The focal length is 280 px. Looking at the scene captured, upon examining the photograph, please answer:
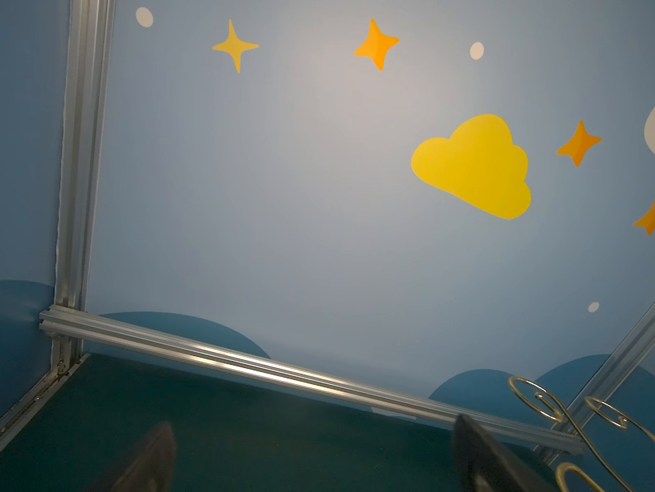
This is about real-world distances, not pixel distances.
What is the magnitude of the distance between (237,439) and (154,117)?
0.489 m

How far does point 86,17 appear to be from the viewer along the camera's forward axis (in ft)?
1.154

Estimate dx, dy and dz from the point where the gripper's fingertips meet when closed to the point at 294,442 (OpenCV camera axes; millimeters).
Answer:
(-54, 275, 385)

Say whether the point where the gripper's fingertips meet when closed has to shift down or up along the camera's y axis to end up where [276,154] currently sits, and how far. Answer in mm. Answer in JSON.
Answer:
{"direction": "up", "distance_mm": 191}

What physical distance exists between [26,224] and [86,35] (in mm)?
243

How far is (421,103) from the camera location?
461 mm

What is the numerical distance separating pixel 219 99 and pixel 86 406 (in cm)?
47.6

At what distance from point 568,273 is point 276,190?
2.042ft

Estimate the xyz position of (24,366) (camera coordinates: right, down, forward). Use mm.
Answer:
(-456, 167, 372)

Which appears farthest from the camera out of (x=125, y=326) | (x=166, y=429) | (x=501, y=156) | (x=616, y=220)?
(x=616, y=220)

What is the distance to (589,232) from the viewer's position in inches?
23.05

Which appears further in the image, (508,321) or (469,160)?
(508,321)

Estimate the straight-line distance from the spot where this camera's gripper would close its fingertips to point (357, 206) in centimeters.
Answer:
42.3

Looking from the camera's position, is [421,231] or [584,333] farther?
[584,333]

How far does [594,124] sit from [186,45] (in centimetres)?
65.9

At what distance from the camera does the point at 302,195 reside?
46.9 cm

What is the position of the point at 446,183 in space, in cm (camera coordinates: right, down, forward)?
(20.5, -9.8, 50.6)

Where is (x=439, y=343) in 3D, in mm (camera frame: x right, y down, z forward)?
(246, 204, 611)

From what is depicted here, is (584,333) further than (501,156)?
Yes

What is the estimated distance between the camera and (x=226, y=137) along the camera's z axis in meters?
0.425

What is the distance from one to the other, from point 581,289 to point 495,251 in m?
0.243

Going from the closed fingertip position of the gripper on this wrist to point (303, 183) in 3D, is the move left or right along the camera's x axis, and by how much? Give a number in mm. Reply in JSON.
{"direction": "left", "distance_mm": 36}

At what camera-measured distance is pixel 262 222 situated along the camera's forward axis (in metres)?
0.469

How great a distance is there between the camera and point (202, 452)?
392 millimetres

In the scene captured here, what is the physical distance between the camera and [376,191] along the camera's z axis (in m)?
0.489

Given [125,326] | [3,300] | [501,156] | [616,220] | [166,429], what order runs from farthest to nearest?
[616,220]
[501,156]
[125,326]
[3,300]
[166,429]

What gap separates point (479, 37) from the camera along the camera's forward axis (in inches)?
17.69
